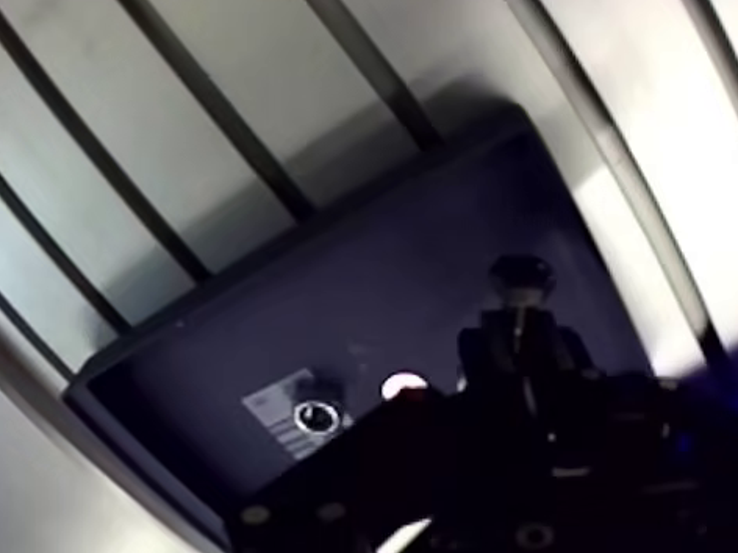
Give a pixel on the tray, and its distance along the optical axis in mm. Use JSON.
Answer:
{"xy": [358, 281], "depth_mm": 211}

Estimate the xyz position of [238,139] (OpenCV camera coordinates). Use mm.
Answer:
(-45, -47, 201)

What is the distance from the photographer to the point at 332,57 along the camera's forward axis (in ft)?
0.592

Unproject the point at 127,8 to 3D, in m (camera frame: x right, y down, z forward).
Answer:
(-0.084, -0.091, 0.179)

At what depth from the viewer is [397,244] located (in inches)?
7.97

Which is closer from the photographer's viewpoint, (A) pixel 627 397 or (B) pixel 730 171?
(A) pixel 627 397

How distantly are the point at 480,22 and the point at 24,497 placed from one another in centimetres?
34.8

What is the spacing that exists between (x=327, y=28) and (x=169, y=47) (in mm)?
57

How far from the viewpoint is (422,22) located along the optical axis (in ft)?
0.565

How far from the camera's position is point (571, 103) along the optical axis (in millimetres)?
182

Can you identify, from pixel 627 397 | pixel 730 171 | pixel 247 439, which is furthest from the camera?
pixel 247 439

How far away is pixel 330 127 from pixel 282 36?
34 millimetres

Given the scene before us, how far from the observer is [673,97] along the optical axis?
6.78 inches

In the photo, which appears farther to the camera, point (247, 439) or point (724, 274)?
point (247, 439)

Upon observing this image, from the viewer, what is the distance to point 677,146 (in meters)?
0.180

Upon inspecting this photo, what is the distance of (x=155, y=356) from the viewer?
236mm

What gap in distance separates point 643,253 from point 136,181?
18.6 centimetres

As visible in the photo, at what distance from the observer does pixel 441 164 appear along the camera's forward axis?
16.9cm
